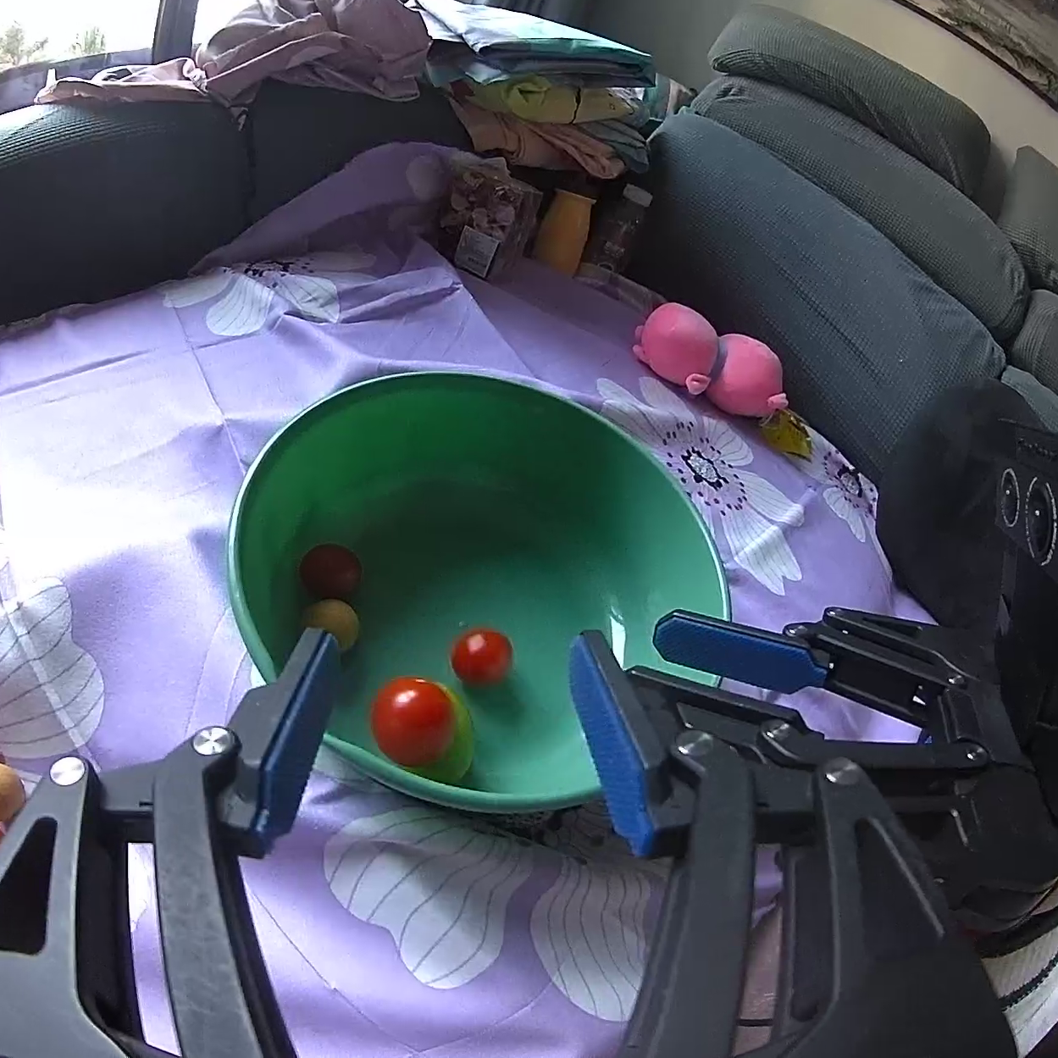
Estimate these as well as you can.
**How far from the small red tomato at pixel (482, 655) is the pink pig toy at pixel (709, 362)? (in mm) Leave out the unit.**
422

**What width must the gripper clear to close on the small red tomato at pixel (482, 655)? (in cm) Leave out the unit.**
2.7

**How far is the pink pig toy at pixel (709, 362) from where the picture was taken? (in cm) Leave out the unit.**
48.1

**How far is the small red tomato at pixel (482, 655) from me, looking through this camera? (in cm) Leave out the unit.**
21.9

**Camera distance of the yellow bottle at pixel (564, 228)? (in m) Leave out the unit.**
0.605

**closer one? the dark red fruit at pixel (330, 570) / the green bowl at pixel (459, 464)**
dark red fruit

